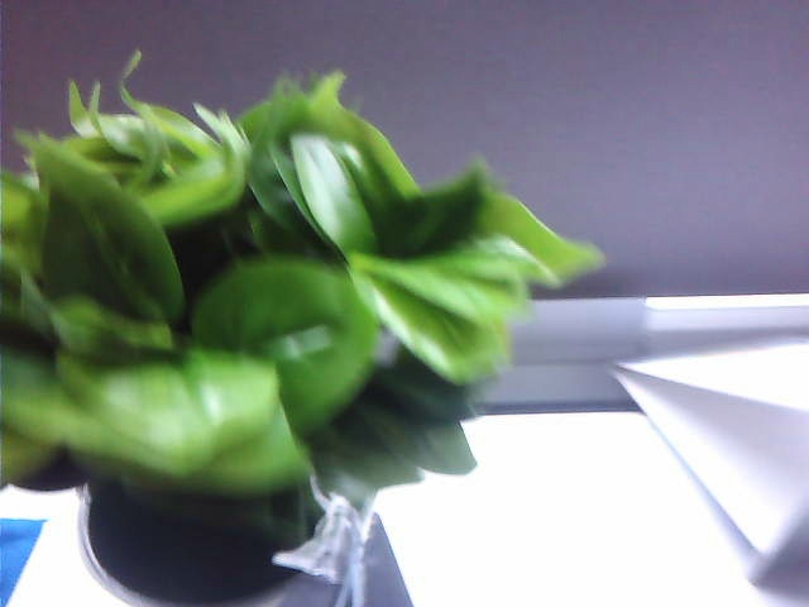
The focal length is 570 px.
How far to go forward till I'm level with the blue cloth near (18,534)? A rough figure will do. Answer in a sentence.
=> Along the gripper's pointing direction, the blue cloth near (18,534) lies ahead of the fingertips by 22cm.
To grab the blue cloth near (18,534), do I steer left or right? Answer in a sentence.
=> In the photo, the blue cloth near (18,534) is found to the left of the gripper.
